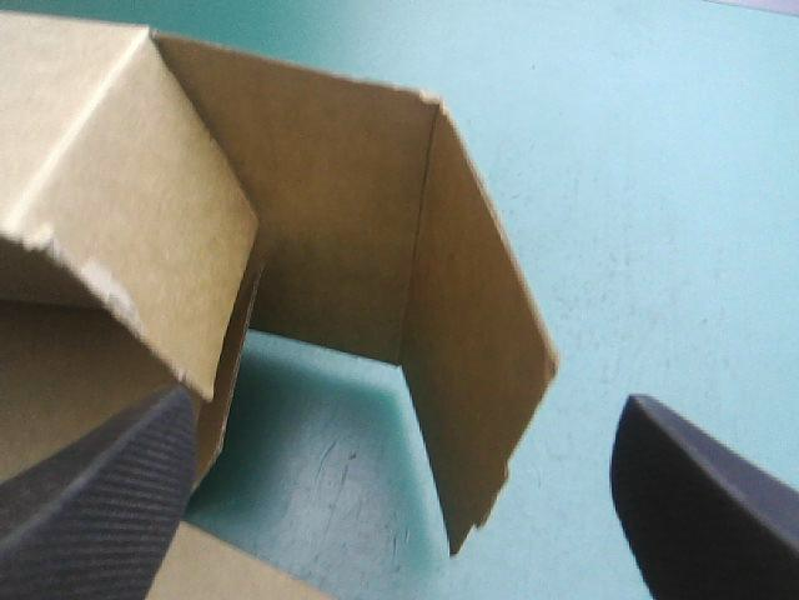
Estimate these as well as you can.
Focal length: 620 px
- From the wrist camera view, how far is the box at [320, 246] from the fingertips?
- about 16 cm
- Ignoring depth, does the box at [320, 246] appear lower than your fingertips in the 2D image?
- no
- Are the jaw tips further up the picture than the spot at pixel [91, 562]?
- yes
